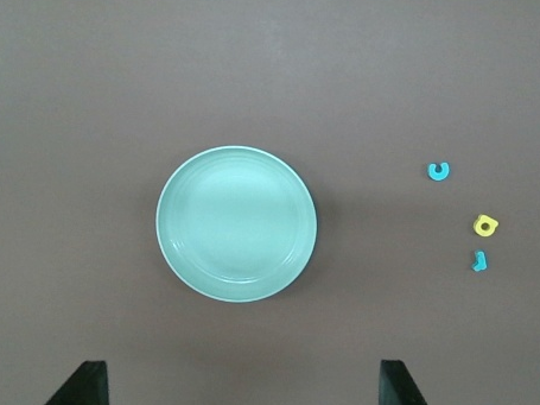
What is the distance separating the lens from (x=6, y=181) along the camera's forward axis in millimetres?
593

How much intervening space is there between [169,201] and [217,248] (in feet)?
0.285

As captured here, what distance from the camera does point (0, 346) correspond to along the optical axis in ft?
2.113

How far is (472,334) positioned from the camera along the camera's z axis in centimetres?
60.5

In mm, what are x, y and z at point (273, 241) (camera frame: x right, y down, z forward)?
(5, 50, 586)

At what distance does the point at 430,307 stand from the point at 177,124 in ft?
1.315

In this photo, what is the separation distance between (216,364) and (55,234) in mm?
277

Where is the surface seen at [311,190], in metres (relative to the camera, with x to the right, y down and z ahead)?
(0.052, -0.015, 0.577)

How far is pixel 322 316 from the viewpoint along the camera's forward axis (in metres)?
0.611

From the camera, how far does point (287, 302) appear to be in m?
0.609

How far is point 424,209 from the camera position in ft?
1.885

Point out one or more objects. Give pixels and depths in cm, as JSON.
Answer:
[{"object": "green plate", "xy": [237, 223], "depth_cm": 58.5}]

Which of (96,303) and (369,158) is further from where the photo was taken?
(96,303)

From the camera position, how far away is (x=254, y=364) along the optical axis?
2.066 ft

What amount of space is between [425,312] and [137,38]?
502 mm

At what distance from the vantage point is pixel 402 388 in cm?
12.8

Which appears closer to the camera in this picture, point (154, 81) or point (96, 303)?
point (154, 81)
